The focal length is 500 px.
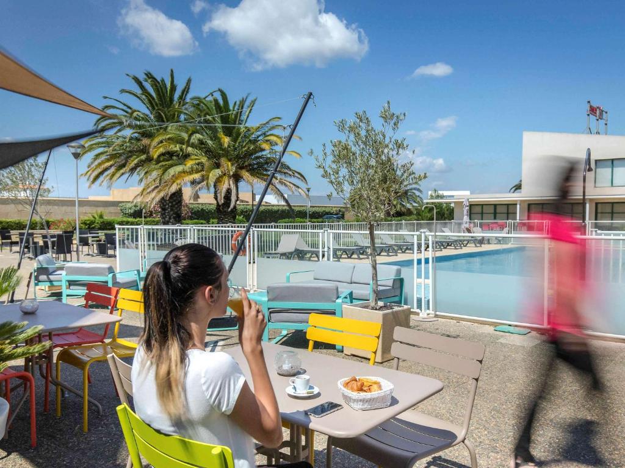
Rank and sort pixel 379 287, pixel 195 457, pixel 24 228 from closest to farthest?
1. pixel 195 457
2. pixel 379 287
3. pixel 24 228

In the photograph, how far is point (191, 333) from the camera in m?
1.74

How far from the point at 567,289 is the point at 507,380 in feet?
7.27

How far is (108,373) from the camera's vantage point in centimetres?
513

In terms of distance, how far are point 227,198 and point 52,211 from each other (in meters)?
24.2

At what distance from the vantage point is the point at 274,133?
746 inches

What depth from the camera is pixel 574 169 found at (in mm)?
3160

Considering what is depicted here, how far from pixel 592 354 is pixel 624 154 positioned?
33010mm

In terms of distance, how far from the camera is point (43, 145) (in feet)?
14.6

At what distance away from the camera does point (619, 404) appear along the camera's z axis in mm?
4301

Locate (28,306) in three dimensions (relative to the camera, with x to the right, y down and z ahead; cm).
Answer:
(-246, 63, 438)

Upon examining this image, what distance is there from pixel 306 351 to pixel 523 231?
22823 mm

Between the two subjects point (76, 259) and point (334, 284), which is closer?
point (334, 284)

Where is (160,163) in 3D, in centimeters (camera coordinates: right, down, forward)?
(-579, -272, 1925)

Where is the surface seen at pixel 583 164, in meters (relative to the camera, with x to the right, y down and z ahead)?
(1.78, -0.45, 3.31)

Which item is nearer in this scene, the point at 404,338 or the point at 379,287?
the point at 404,338

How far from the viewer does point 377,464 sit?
100.0 inches

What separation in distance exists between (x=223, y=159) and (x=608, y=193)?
81.4 ft

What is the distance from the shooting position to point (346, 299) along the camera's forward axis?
6.88 m

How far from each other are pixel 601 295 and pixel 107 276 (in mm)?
7716

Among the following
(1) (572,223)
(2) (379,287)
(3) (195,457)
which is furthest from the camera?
(2) (379,287)

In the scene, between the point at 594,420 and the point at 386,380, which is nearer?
the point at 386,380

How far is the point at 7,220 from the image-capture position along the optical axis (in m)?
29.8
